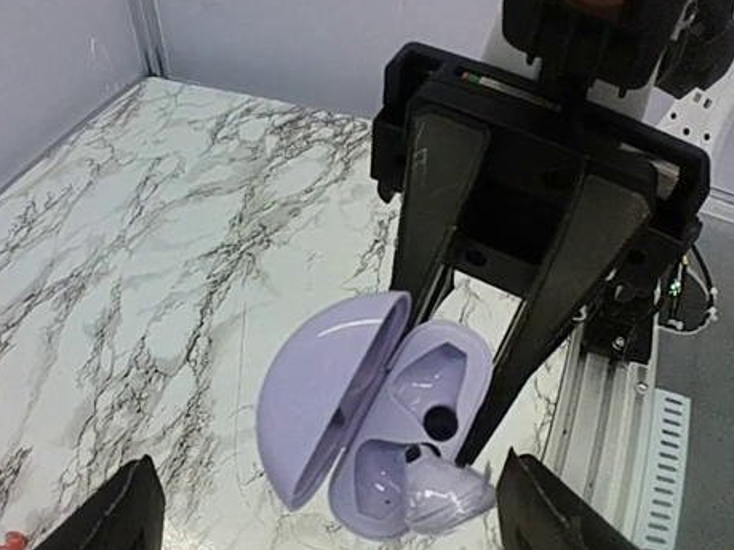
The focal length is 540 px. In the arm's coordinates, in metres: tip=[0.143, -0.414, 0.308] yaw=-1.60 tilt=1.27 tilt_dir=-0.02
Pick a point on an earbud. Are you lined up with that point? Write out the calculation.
Earbud: at (451, 494)
Going straight down, the gripper lands at: (330, 490)
Gap right in the picture ≈ 0.021 m
Gap up in the picture ≈ -0.005 m
Picture right, in the arm's axes = (cos(yaw), sin(yaw)) = (cos(-1.60), sin(-1.60)) = (-0.029, -1.000)
Picture up, in the arm's axes = (-sin(yaw), cos(yaw)) = (1.000, -0.029)
Move = gap right * picture right + gap up * picture up = 0.021 * (-0.029, -1.000) + (-0.005) * (1.000, -0.029) = (-0.006, -0.021) m
Goal = tip + move = (0.143, -0.414) + (-0.006, -0.021) = (0.137, -0.435) m
Length of the move = sqrt((-0.006)^2 + (-0.021)^2) = 0.022 m
Lined up (within 0.02 m)? 0.022 >= 0.02, so no
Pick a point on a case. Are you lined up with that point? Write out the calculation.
Case: at (347, 406)
Going straight down, the gripper lands at: (330, 490)
Gap right in the picture ≈ 0.004 m
Gap up in the picture ≈ 0.013 m
Picture right, in the arm's axes = (cos(yaw), sin(yaw)) = (cos(-1.60), sin(-1.60)) = (-0.029, -1.000)
Picture up, in the arm's axes = (-sin(yaw), cos(yaw)) = (1.000, -0.029)
Move = gap right * picture right + gap up * picture up = 0.004 * (-0.029, -1.000) + 0.013 * (1.000, -0.029) = (0.013, -0.004) m
Goal = tip + move = (0.143, -0.414) + (0.013, -0.004) = (0.156, -0.418) m
Length of the move = sqrt(0.013^2 + (-0.004)^2) = 0.014 m
Lined up (within 0.02 m)? 0.014 < 0.02, so yes
